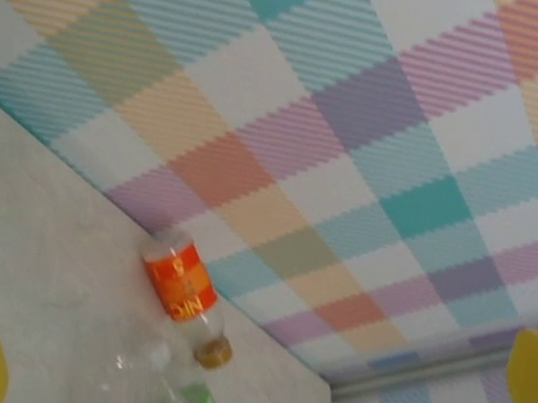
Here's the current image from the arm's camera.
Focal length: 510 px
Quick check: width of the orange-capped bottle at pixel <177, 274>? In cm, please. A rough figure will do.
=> 6 cm
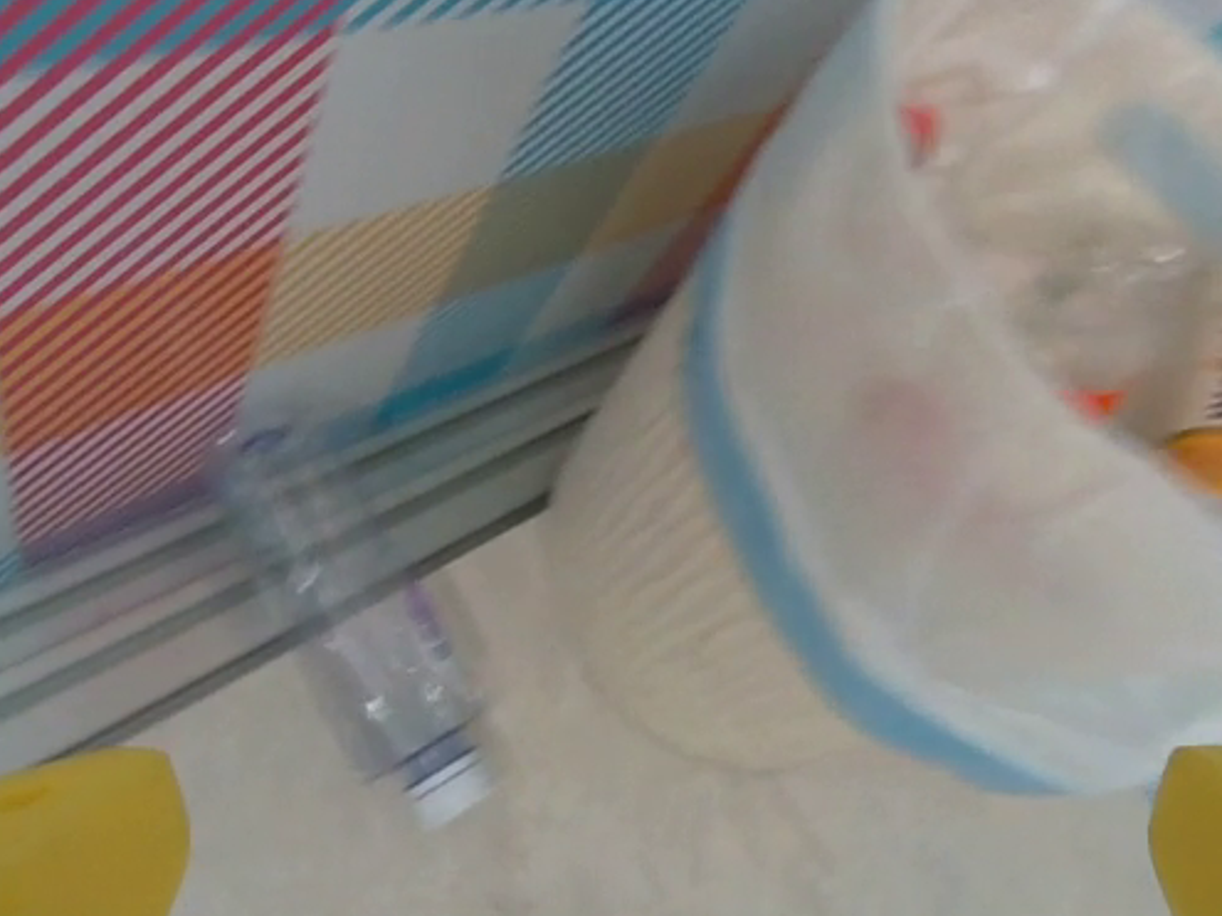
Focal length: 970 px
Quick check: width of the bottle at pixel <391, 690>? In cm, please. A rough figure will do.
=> 6 cm
